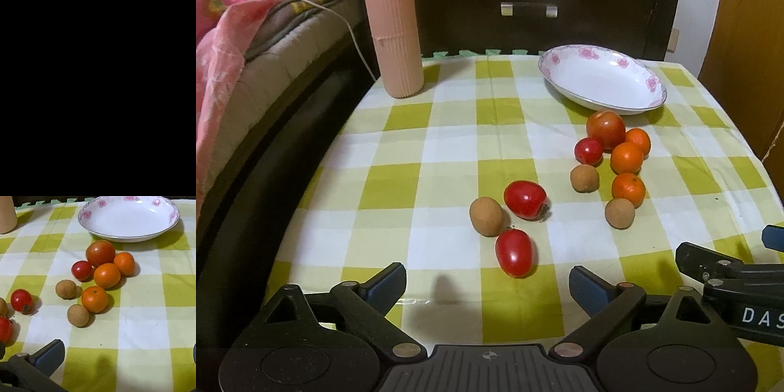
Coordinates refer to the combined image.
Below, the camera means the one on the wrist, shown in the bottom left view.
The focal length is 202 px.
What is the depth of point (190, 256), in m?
0.311
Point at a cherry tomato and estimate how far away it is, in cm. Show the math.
Pixel: (82, 270)
Endpoints: (75, 277), (89, 262)
Apparent size = sqrt((89 - 75)^2 + (277 - 262)^2) = 21 px
True size ≈ 2.8 cm
Depth = focal length * true size / apparent size = 202 * 2.8 / 21 = 26.9 cm
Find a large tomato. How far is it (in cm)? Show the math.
Pixel: (100, 252)
Endpoints: (85, 257), (114, 248)
Apparent size = sqrt((114 - 85)^2 + (257 - 248)^2) = 30 px
True size ≈ 4.2 cm
Depth = focal length * true size / apparent size = 202 * 4.2 / 30 = 28.3 cm
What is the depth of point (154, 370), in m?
0.197
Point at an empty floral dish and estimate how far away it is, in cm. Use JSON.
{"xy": [129, 220], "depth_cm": 37.2}
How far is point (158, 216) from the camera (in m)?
0.366
